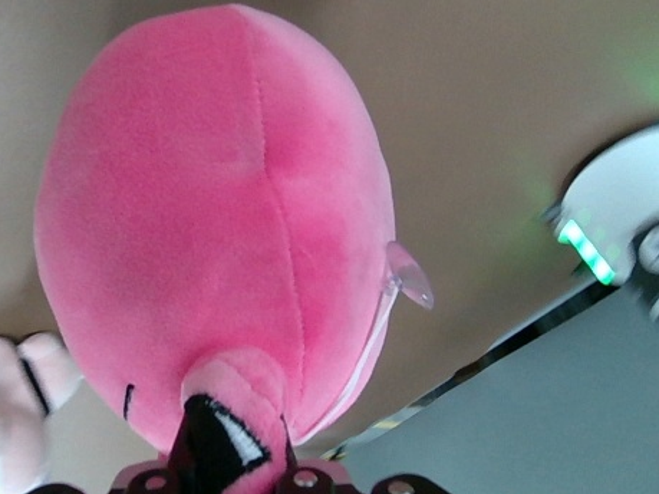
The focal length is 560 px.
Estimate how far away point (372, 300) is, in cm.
16.9
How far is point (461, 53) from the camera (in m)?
0.436
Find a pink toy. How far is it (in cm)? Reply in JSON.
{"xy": [223, 266], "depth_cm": 15.5}
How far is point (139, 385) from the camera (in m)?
0.159
